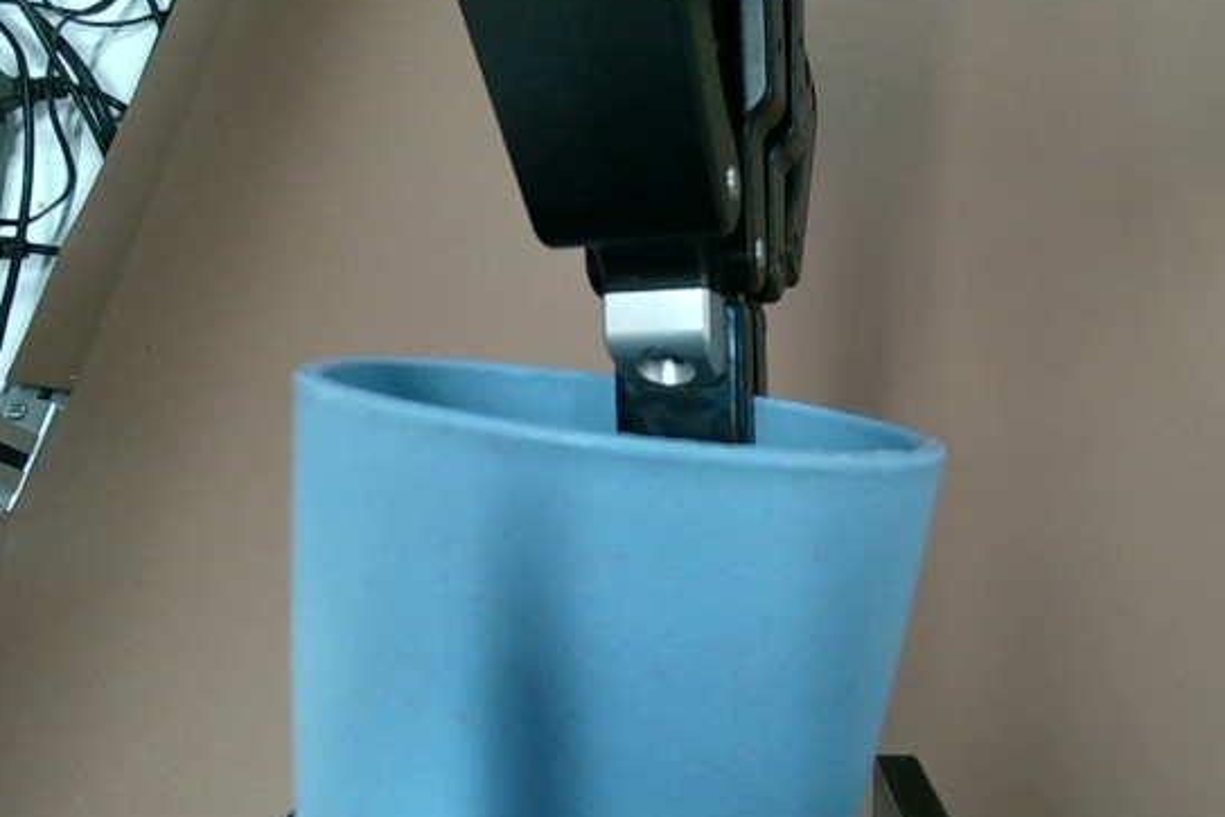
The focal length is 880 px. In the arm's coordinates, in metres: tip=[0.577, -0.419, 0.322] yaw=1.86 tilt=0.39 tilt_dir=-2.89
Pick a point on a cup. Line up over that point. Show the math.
Cup: pixel (605, 684)
Where the gripper would land: (635, 775)
Error right in the image ~ 0.000 m
Error up in the image ~ 0.015 m
Image right, in the arm's axes = (cos(yaw), sin(yaw)) = (cos(1.86), sin(1.86)) = (-0.285, 0.958)
Image up, in the arm's axes = (-sin(yaw), cos(yaw)) = (-0.958, -0.285)
Move = error right * image right + error up * image up = 0.000 * (-0.285, 0.958) + 0.015 * (-0.958, -0.285) = (-0.014, -0.004) m
Goal = tip + move = (0.577, -0.419) + (-0.014, -0.004) = (0.563, -0.423) m
Length of the move = sqrt((-0.014)**2 + (-0.004)**2) = 0.015 m
Lined up before moving (within 0.02 m)? 0.015 < 0.02, so yes
